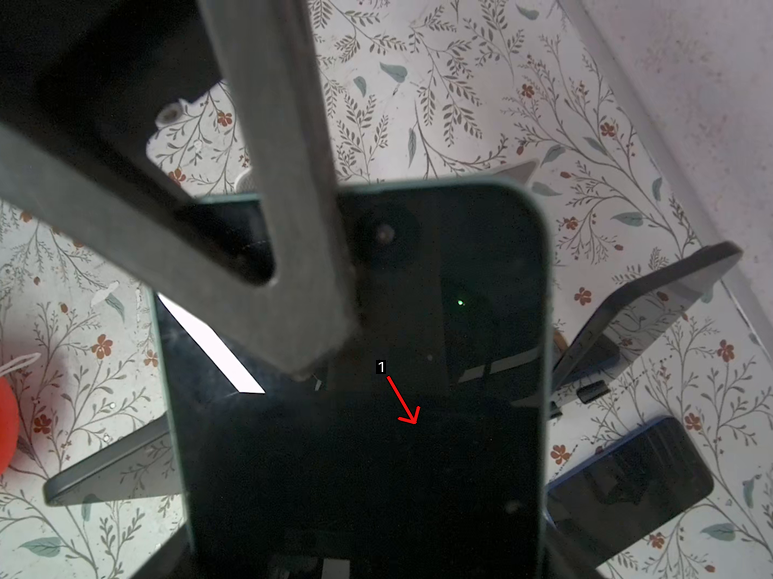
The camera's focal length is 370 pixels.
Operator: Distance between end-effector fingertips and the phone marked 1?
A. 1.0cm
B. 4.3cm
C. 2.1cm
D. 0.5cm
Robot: B
